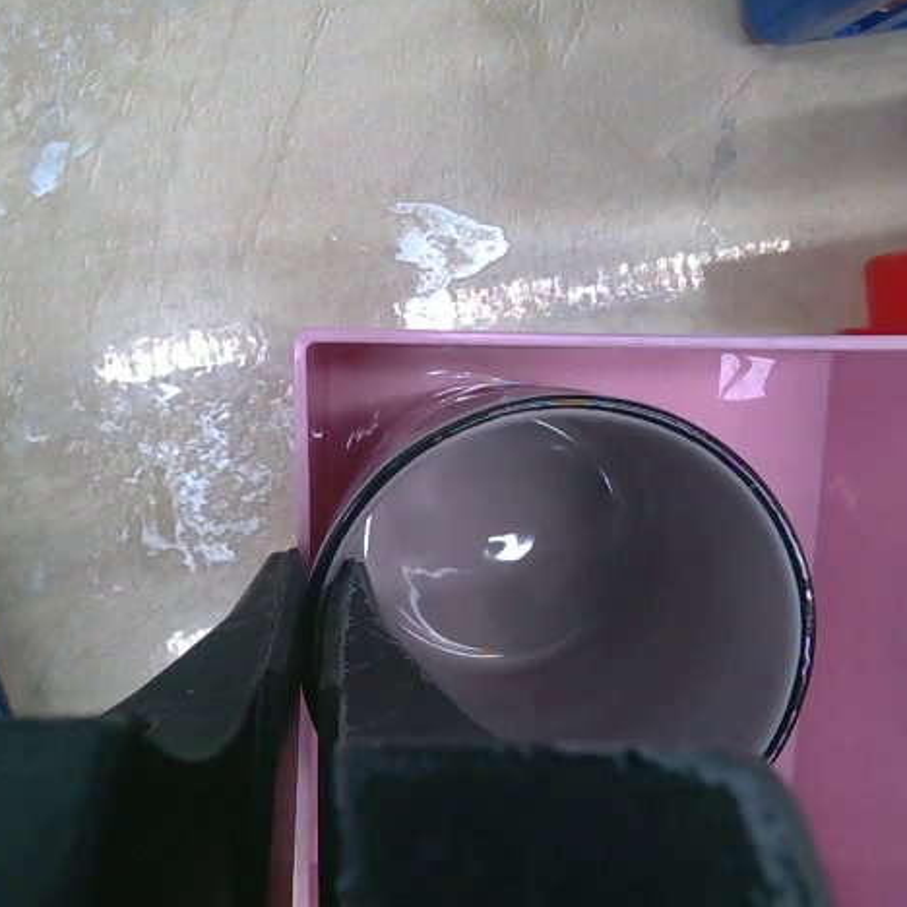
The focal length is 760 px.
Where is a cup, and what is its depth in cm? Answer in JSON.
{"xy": [592, 576], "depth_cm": 19.2}
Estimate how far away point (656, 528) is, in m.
0.173
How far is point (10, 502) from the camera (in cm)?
22.0
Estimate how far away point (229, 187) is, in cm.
20.9
